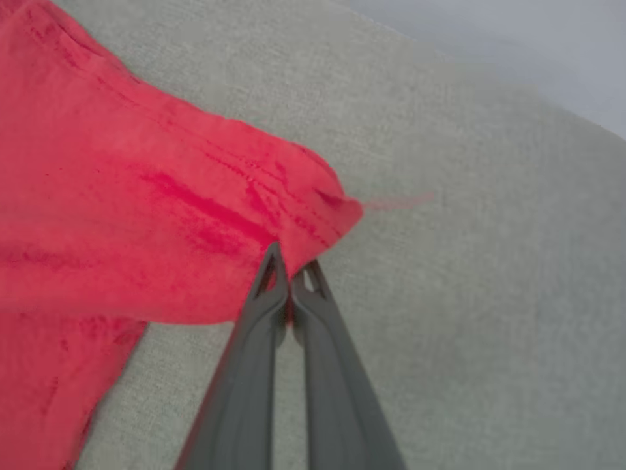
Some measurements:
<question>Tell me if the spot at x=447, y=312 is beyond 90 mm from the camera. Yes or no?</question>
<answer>yes</answer>
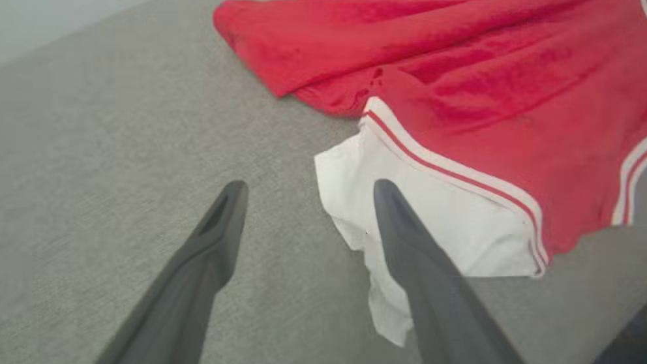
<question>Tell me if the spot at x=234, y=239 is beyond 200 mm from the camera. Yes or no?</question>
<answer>no</answer>
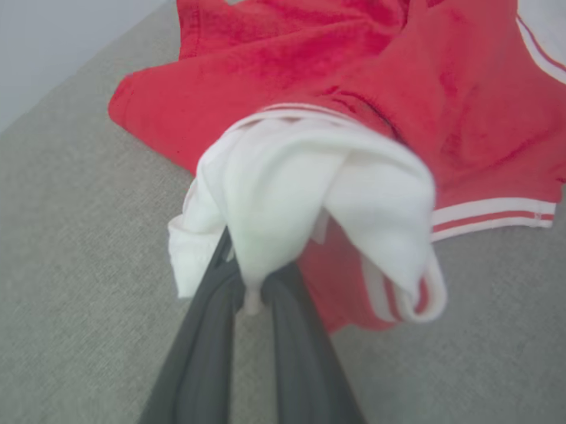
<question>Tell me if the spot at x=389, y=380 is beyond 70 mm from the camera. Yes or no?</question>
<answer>yes</answer>
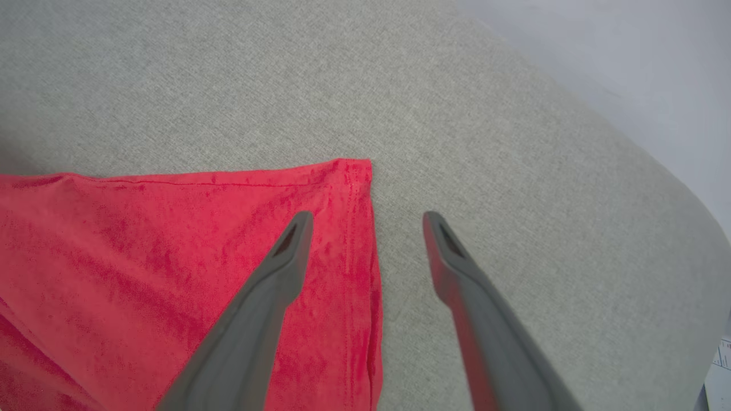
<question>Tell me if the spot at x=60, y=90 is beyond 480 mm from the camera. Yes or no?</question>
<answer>no</answer>
